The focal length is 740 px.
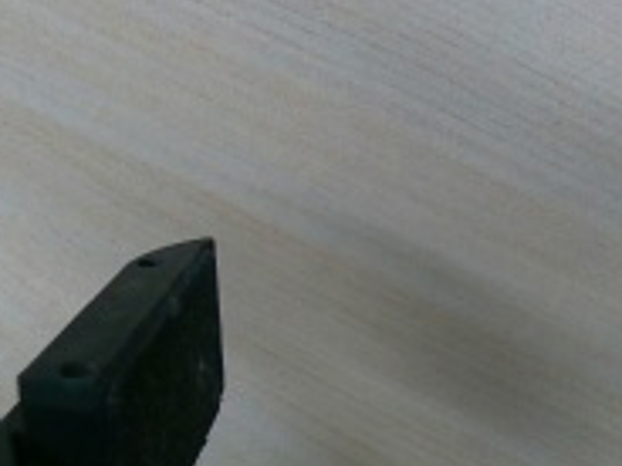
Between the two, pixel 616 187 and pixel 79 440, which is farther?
pixel 616 187

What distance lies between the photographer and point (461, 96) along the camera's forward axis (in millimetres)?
137

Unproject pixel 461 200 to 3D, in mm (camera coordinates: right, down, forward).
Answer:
(29, -6, 137)

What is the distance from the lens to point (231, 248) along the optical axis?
140mm

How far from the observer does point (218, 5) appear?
0.462 ft

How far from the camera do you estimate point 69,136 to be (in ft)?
0.47

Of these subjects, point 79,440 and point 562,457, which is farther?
point 562,457

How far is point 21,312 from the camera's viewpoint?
14.2cm

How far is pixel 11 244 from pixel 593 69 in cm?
11.4

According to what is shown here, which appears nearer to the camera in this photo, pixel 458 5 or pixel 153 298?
pixel 153 298

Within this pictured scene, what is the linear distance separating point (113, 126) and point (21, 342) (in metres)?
0.04

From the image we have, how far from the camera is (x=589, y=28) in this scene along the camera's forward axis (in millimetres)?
135

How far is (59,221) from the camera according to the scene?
5.60 inches

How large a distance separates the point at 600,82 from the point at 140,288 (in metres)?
0.10

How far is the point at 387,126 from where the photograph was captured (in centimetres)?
13.8

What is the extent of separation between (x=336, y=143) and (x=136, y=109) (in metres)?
0.04

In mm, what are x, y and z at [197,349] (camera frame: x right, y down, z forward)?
(-13, 14, 92)

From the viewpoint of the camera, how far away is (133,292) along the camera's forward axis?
0.09 meters

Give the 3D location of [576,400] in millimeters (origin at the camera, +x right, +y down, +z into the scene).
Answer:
(51, 32, 135)

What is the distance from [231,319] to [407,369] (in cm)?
3.4
